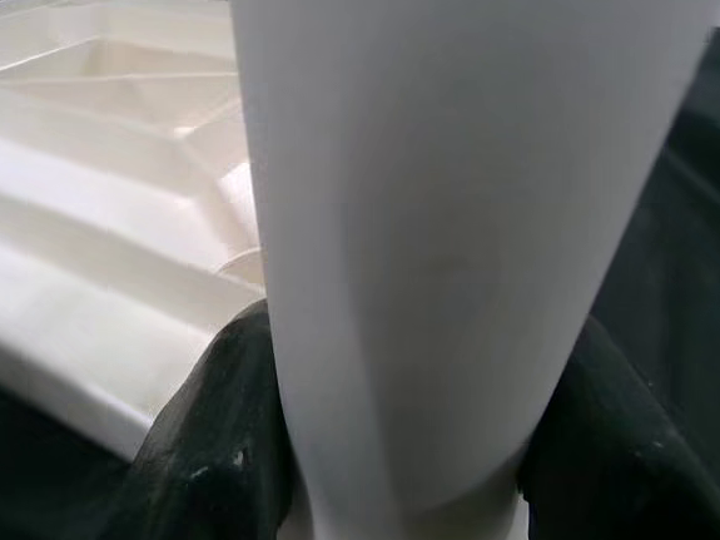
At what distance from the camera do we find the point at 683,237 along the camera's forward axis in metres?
0.245

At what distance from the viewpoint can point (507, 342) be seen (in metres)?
0.053

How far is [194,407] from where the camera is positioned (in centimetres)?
6.0

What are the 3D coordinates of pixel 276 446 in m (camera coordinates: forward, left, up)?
(0.063, 0.010, -0.022)

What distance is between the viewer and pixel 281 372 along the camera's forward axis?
0.063 metres

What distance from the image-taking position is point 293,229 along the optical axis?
0.174ft

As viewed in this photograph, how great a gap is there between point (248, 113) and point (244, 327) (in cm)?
2.8

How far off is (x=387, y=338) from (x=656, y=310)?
0.193m

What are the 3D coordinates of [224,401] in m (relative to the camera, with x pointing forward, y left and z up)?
(0.059, 0.016, -0.015)

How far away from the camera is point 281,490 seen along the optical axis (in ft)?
0.213

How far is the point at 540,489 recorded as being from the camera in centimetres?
6.4

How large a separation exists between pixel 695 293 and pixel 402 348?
210 millimetres

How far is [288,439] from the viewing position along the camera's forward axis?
0.216 ft

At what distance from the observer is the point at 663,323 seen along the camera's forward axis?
199mm

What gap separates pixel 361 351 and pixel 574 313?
2.4 cm

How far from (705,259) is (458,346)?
232mm

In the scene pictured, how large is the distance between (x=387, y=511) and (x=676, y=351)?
0.552ft

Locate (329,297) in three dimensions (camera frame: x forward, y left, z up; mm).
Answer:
(53, 3, -3)
